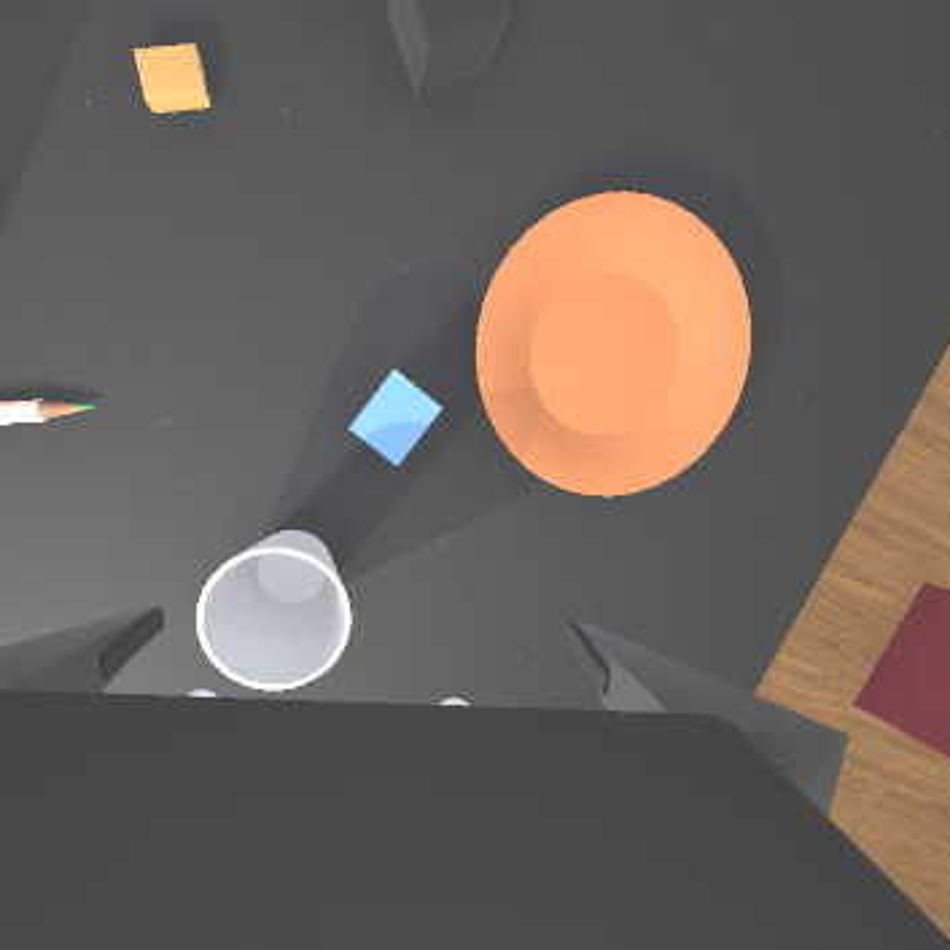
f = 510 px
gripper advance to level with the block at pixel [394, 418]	17.1 cm.
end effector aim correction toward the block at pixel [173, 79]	Left: 11.3 cm; up: 21.8 cm.
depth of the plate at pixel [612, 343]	32.8 cm.
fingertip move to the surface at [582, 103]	Right: 11.3 cm; up: 22.7 cm; forward: 23.3 cm.
